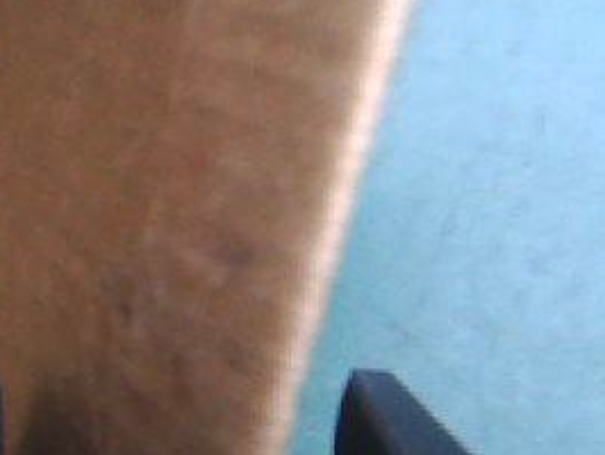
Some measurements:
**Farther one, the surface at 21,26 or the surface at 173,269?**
surface at 21,26

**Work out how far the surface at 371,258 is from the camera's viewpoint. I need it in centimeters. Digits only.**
19.2

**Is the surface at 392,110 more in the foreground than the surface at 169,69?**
No.

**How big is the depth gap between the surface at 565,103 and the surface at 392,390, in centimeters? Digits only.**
7.5

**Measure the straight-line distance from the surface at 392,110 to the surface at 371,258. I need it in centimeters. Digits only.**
2.5

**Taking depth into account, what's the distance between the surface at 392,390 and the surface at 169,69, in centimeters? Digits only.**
3.9

